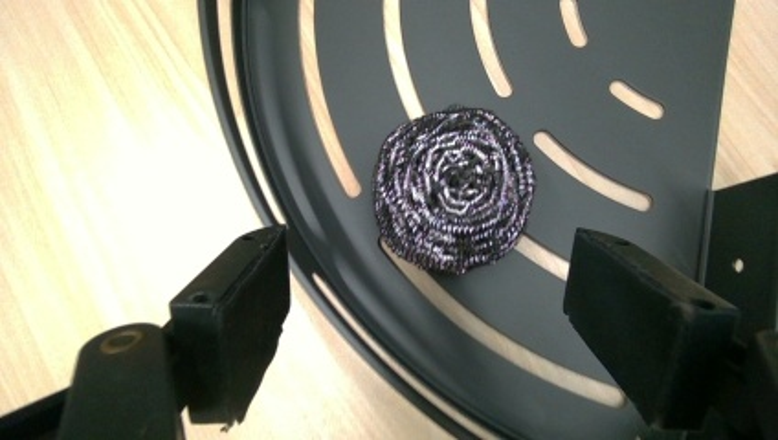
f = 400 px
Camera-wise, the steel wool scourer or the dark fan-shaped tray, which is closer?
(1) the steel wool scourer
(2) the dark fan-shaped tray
1

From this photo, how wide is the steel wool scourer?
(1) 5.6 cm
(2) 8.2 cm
1

